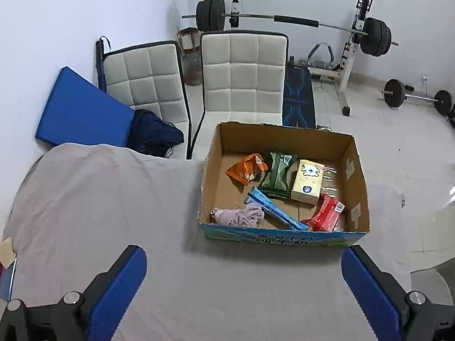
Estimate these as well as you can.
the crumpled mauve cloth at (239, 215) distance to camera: 0.46 meters
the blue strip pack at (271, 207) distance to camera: 0.50 meters
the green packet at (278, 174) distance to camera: 0.53 meters
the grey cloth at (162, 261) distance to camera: 0.45 meters
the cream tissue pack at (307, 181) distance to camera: 0.51 meters
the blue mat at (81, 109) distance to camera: 0.70 meters
